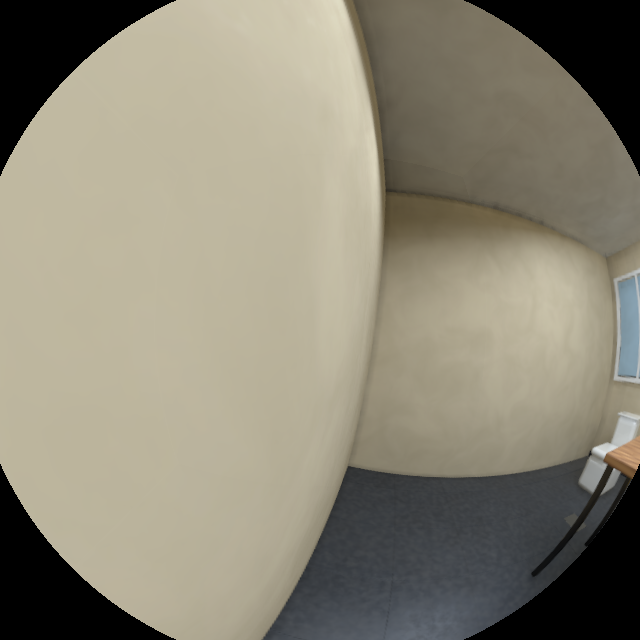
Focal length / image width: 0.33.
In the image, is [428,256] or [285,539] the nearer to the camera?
[285,539]

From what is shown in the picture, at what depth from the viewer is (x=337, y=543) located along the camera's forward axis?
2.349ft

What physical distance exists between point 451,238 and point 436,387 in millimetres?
1334

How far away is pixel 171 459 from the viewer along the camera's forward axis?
58mm

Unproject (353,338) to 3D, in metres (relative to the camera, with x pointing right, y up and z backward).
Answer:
(0.081, -0.045, -0.506)

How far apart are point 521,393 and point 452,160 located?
6.968ft

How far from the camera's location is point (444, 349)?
1529 mm

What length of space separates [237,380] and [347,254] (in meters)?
0.273

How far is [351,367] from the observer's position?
0.551 metres

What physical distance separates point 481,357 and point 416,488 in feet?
4.090

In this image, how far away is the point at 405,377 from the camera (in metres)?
1.600

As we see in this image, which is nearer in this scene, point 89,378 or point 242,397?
point 89,378

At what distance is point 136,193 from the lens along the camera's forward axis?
3.7 cm

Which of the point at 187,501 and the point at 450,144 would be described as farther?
the point at 450,144

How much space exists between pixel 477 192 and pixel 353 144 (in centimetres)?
199.4

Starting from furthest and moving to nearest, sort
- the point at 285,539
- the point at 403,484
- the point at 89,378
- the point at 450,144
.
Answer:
the point at 403,484
the point at 450,144
the point at 285,539
the point at 89,378

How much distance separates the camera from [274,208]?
112mm

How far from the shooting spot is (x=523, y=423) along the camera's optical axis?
3.844 feet

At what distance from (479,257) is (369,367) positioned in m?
1.440

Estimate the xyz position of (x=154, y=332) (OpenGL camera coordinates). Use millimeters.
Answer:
(-54, -4, -55)

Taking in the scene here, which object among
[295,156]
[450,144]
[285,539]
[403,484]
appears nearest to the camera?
[295,156]

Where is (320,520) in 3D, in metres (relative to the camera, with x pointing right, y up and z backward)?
(0.002, -0.805, -0.578)

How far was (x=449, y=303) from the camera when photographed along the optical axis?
1.552 meters
